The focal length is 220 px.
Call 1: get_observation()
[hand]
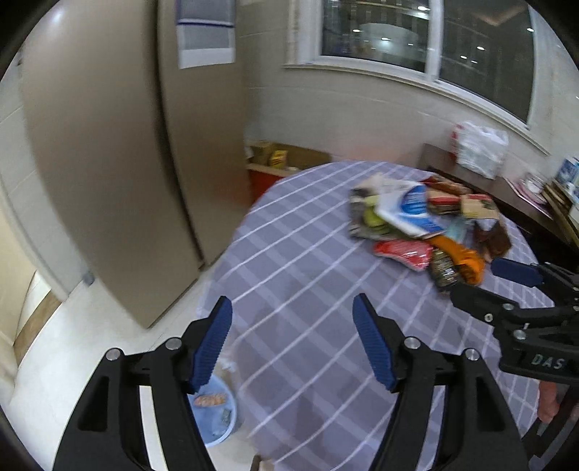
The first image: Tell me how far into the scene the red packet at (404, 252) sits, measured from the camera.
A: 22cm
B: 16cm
A
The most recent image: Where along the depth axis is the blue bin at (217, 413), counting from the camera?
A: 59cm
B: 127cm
A
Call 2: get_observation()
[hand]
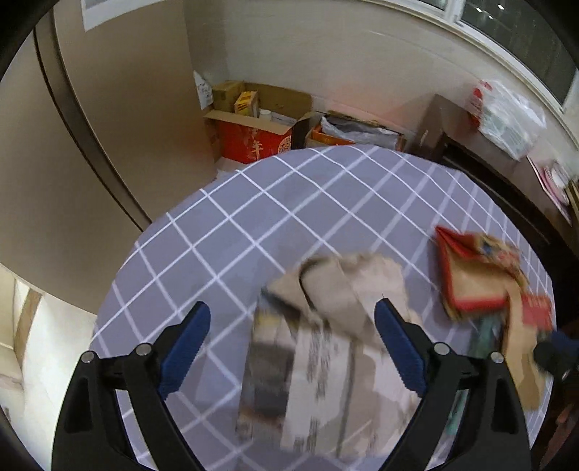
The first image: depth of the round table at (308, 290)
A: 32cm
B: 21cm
B
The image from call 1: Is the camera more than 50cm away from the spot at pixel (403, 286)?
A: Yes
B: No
B
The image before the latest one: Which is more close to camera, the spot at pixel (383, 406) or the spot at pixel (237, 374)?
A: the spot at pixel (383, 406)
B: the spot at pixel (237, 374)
A
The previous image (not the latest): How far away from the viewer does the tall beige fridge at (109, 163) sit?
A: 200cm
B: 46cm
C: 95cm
B
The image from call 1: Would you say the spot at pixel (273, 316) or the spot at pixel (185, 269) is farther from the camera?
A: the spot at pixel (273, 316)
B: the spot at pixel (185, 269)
B
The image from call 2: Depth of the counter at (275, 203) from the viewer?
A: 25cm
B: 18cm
B
